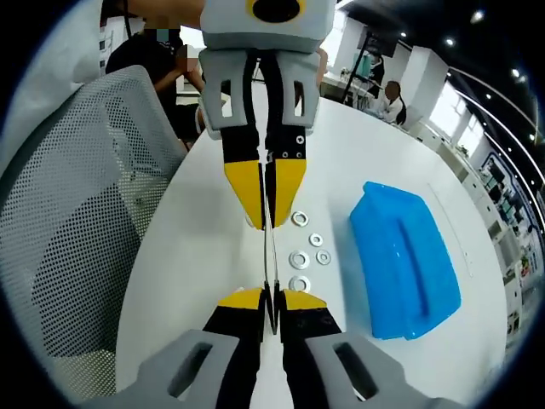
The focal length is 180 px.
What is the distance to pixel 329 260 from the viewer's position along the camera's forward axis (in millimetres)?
170

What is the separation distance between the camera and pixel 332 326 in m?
0.062

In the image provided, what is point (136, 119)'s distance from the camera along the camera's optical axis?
156mm

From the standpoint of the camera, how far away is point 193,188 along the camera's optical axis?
0.194m

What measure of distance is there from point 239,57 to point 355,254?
209 mm

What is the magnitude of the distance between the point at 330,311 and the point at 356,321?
0.030 m

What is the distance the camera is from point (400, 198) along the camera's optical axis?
0.196m

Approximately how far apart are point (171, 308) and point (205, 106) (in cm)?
14.9

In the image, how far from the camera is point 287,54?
0.089 metres

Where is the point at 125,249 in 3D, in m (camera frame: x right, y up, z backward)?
(-0.176, -0.048, -0.156)

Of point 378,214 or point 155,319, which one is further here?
point 378,214

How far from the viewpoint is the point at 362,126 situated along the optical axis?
489mm

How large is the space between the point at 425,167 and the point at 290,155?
624mm

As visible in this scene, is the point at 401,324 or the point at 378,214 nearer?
the point at 401,324

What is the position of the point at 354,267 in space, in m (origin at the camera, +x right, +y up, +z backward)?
(0.085, -0.063, -0.169)

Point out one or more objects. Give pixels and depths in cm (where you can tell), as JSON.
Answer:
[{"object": "container", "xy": [408, 256], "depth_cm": 18.8}, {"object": "grey mesh chair", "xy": [77, 247]}]

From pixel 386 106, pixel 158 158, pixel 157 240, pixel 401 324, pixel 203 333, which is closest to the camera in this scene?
pixel 203 333

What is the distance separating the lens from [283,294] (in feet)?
0.341
